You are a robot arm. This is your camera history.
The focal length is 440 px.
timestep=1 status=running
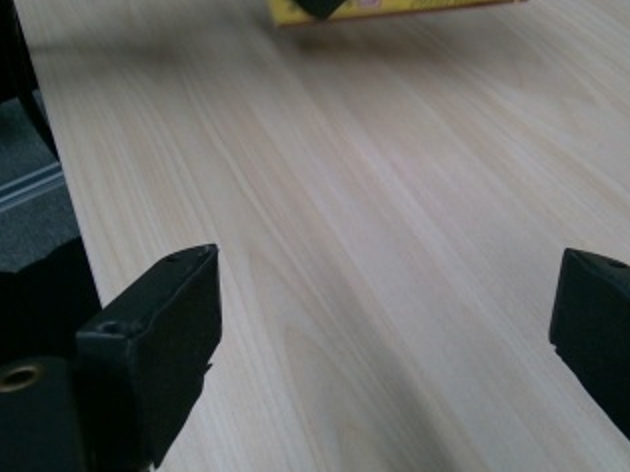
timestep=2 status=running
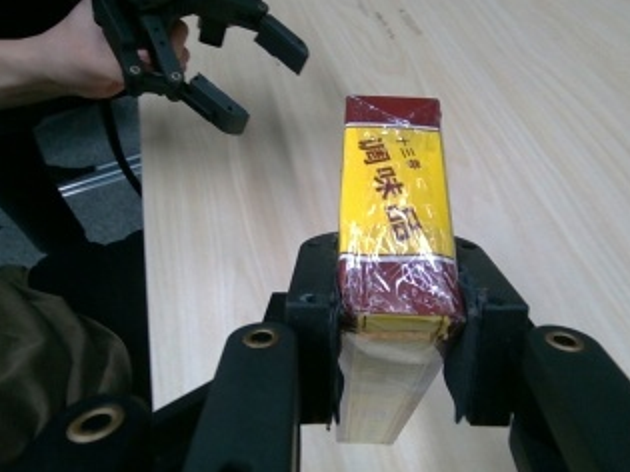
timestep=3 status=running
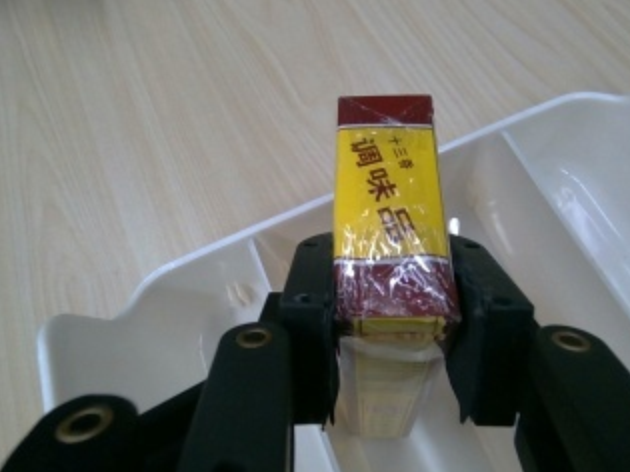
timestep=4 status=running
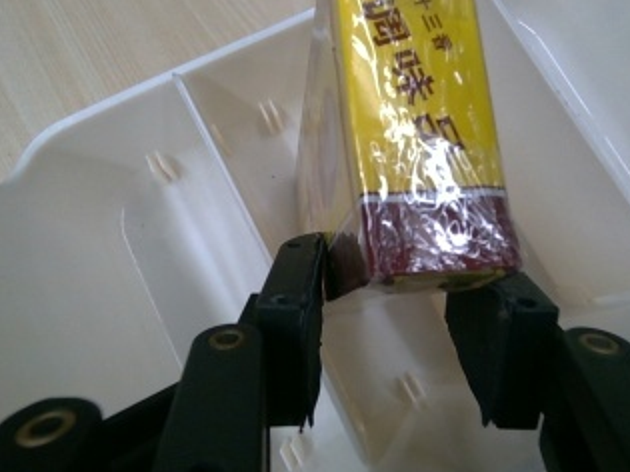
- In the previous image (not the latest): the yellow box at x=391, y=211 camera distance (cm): 8.5
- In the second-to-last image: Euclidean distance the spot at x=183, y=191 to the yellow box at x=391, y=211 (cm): 19.0
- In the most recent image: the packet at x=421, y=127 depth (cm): 6.7
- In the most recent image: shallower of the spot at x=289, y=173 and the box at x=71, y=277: box at x=71, y=277
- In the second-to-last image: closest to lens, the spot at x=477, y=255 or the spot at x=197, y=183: spot at x=477, y=255
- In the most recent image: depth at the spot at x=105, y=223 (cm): 18.0
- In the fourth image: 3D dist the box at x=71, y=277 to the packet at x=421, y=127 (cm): 13.4
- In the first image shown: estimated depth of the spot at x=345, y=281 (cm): 18.8
